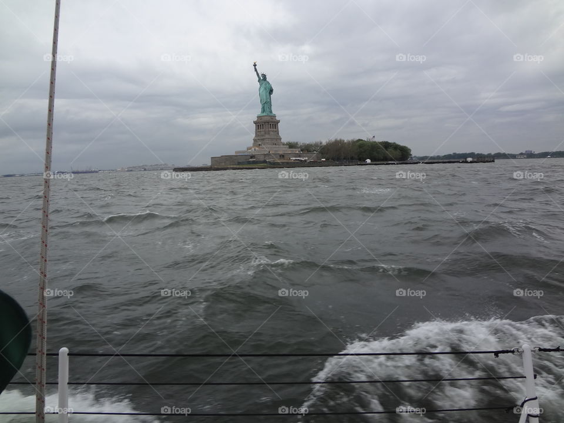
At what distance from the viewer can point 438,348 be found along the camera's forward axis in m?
6.46

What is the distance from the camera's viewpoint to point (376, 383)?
5477 mm

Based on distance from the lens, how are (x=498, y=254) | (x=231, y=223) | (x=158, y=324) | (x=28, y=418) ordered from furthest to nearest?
(x=231, y=223)
(x=498, y=254)
(x=158, y=324)
(x=28, y=418)

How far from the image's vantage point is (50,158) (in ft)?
9.61

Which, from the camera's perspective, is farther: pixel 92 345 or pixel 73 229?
pixel 73 229

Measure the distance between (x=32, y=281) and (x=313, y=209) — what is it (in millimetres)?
14209

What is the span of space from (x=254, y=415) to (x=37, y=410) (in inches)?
97.0

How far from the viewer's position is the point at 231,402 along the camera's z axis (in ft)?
17.1

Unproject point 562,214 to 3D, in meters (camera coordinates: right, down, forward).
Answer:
(14.60, 0.14, 18.47)

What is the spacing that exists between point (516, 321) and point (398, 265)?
3931 mm

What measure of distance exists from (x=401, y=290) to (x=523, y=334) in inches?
113

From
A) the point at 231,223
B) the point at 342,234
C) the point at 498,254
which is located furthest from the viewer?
the point at 231,223

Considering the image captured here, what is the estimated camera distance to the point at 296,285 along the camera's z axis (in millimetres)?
9734

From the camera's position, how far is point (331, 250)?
12.7 m

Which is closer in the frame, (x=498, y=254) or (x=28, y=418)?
(x=28, y=418)

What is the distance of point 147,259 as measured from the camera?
12617mm

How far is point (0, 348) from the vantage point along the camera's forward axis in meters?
2.69

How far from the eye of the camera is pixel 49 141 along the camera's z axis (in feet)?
9.27

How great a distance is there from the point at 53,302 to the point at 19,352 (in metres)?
7.55

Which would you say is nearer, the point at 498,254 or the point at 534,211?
the point at 498,254

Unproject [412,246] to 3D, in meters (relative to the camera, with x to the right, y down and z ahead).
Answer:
(4.79, 1.28, 13.01)

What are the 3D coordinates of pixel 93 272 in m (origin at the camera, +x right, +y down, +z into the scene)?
(-6.01, 1.96, 11.33)

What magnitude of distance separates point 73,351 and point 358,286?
21.8 ft
